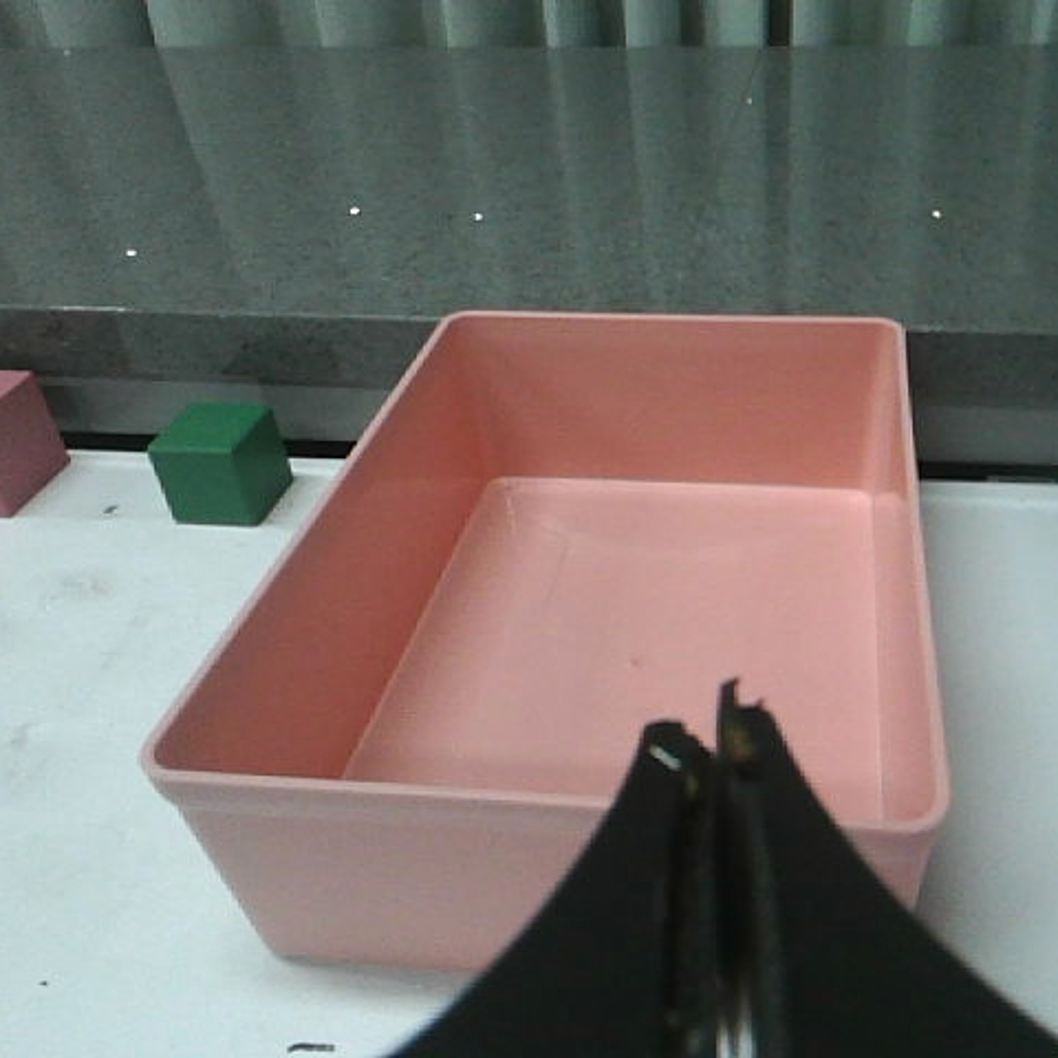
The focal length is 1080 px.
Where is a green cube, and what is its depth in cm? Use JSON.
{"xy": [221, 457], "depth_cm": 57.5}
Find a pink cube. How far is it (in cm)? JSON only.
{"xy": [29, 452], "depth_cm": 62.7}
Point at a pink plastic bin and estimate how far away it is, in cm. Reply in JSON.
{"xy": [594, 519], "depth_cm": 58.5}
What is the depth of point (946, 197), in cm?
71.9
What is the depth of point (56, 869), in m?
0.420
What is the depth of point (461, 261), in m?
0.648
